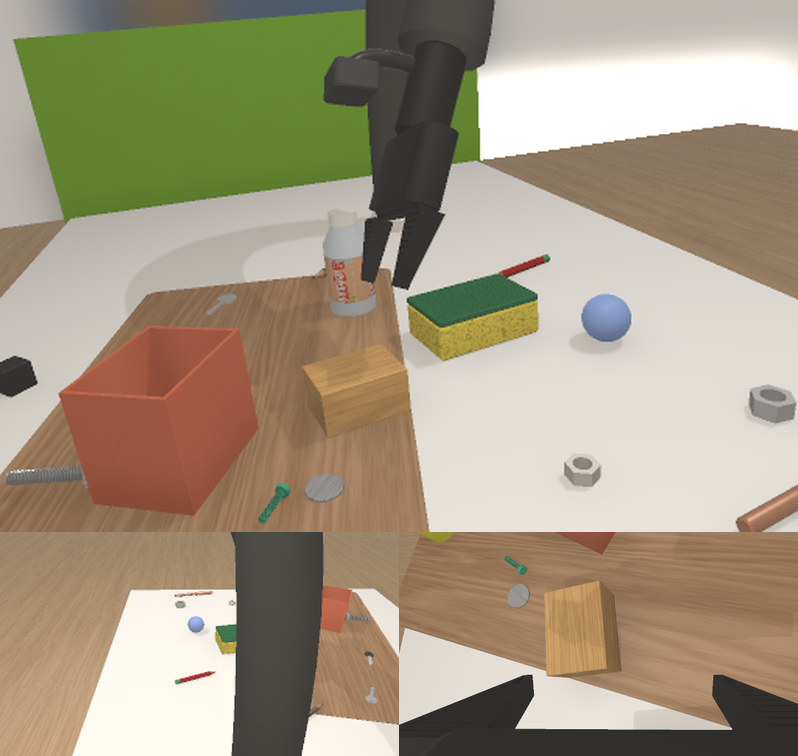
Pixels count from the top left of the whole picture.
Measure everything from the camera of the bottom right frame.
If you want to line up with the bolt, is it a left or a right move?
Left
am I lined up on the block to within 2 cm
No
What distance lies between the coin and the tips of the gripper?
17.7 cm
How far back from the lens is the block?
21.2 cm
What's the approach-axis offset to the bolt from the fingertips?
14.3 cm
